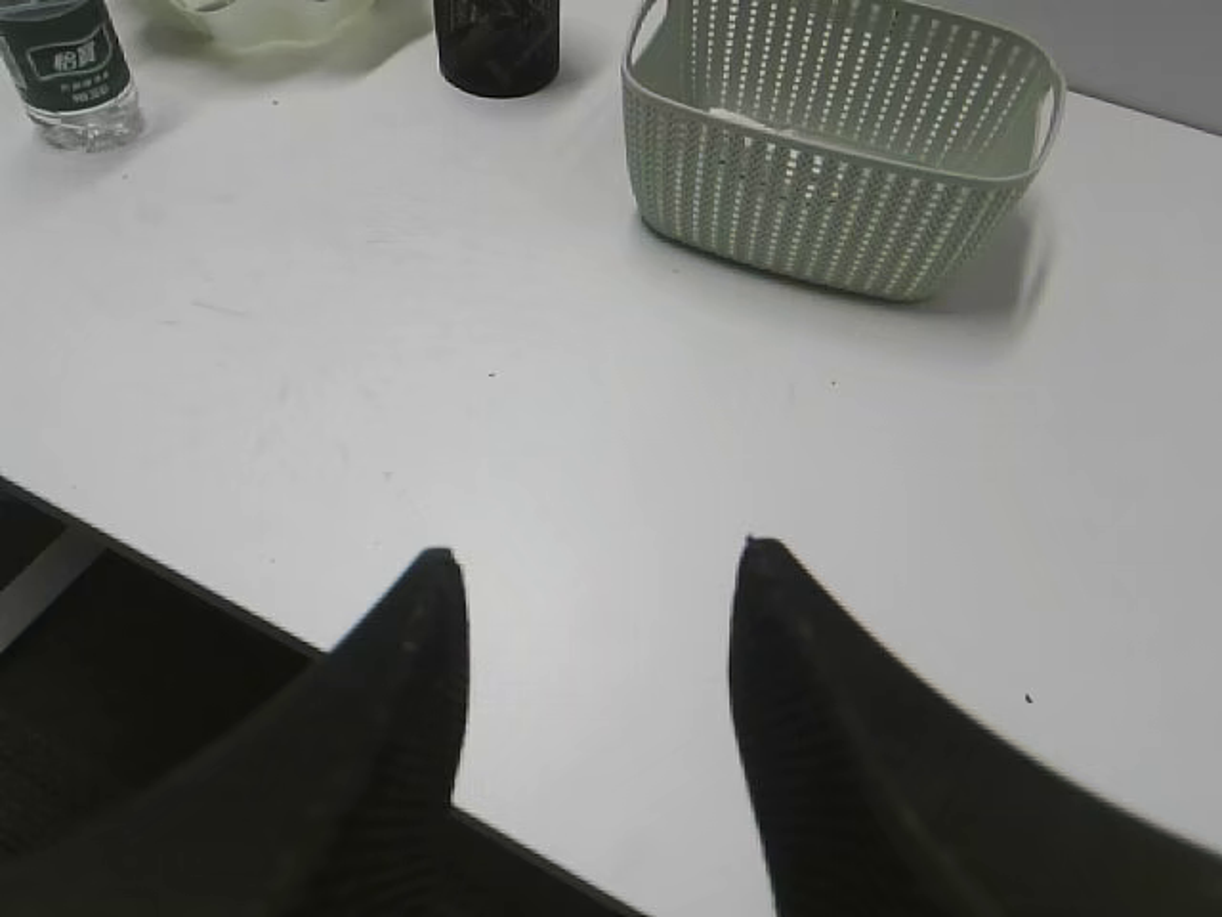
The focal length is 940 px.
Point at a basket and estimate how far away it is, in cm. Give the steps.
Location: (854, 163)
Edge pixels: (622, 82), (1028, 184)
Size in pixels = sqrt((1028 - 622)**2 + (184 - 82)**2) = 419 px
Actual size ~ 19.0 cm
Distance from the camera = focal length * actual size / size in pixels = 940 * 19.0 / 419 = 42.6 cm
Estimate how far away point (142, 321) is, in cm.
45.6
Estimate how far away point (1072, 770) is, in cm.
34.3
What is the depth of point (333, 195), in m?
0.52
